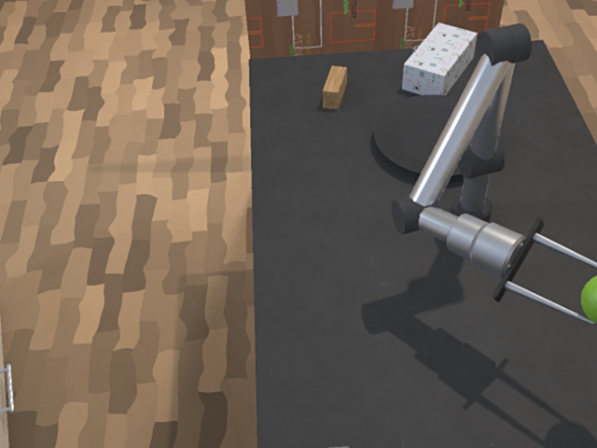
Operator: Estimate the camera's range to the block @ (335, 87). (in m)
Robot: 1.5
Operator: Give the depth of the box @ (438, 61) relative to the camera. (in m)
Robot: 1.5
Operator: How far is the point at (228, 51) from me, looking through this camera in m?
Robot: 2.8
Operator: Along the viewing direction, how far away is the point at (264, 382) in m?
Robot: 1.1
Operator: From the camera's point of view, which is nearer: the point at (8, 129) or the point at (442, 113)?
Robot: point at (442, 113)
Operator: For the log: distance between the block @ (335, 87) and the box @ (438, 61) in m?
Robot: 0.2
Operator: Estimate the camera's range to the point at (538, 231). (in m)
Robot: 1.0
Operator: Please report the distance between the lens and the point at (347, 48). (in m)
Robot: 2.0
